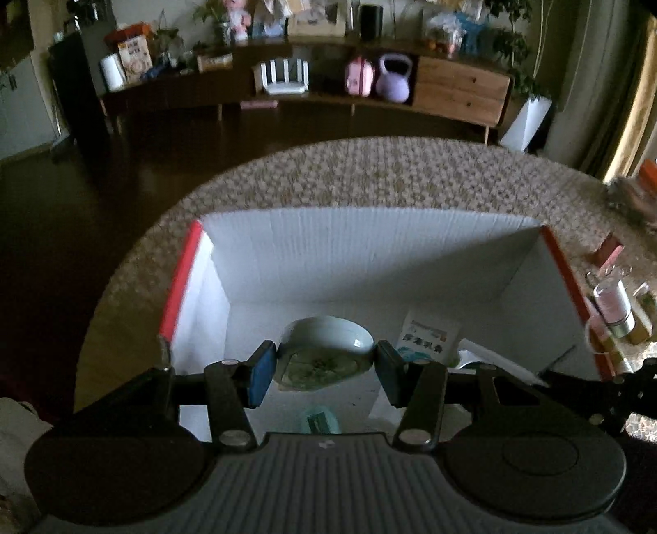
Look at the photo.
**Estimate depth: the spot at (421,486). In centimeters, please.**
Looks like 4.5 cm.

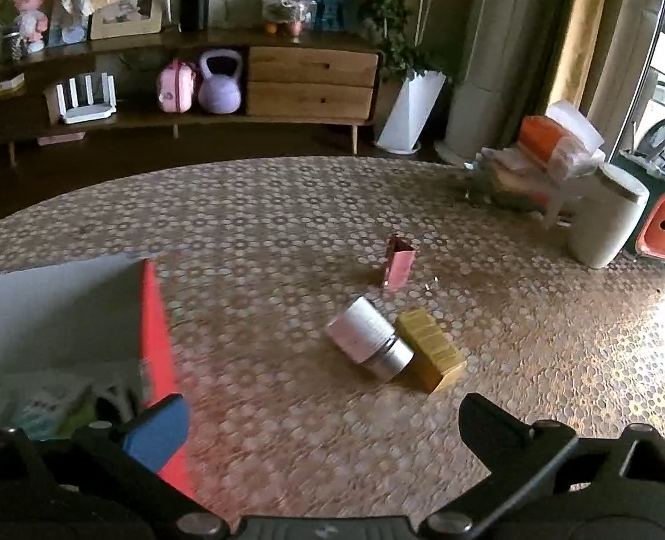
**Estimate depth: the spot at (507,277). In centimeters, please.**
Looks like 49.7 cm.

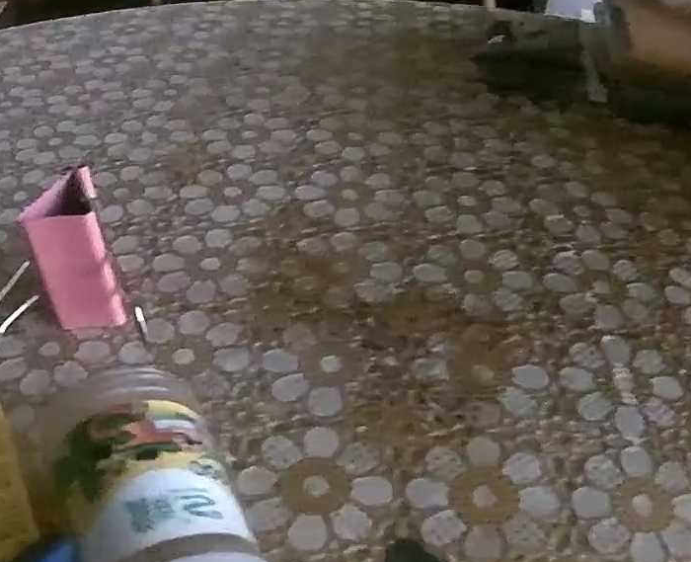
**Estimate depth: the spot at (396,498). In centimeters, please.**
Looks like 20.1 cm.

